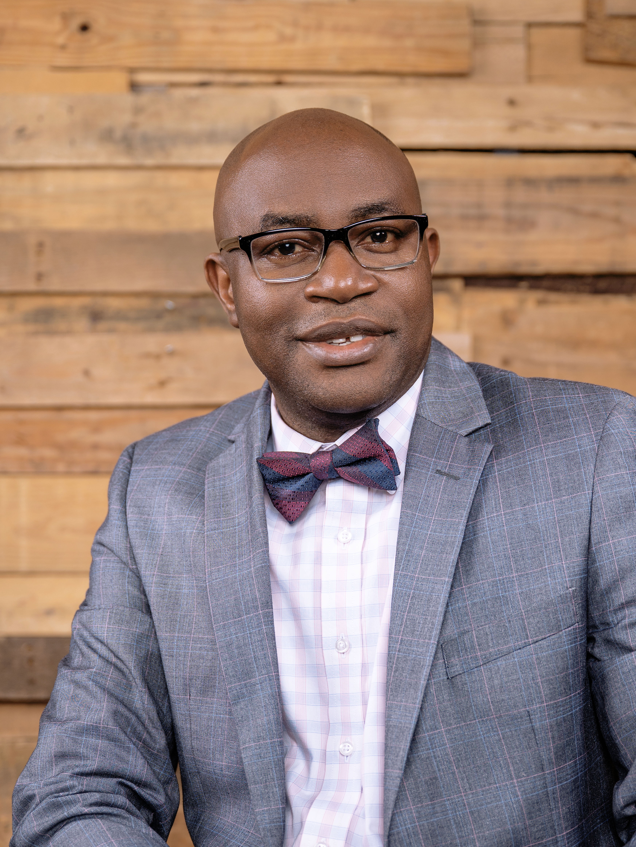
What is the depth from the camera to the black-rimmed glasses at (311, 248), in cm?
105.0
